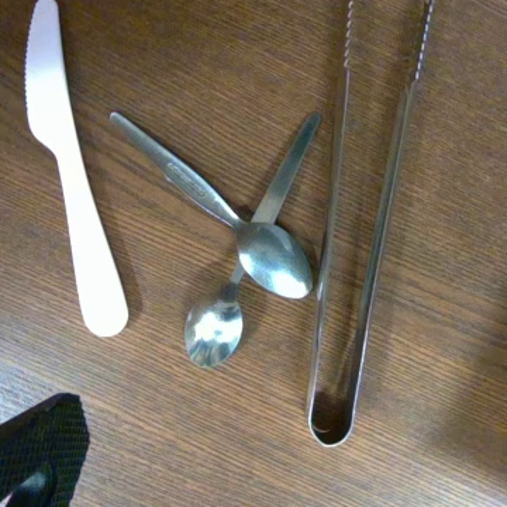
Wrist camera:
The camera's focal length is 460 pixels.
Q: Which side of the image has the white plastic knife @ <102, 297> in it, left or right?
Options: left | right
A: left
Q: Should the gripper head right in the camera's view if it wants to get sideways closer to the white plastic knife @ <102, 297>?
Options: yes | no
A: no
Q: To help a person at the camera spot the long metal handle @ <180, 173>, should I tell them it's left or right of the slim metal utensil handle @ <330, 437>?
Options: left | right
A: left
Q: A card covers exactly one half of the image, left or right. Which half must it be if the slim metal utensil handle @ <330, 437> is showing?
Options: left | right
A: left
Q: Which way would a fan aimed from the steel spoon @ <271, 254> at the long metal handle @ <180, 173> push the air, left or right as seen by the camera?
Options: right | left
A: left
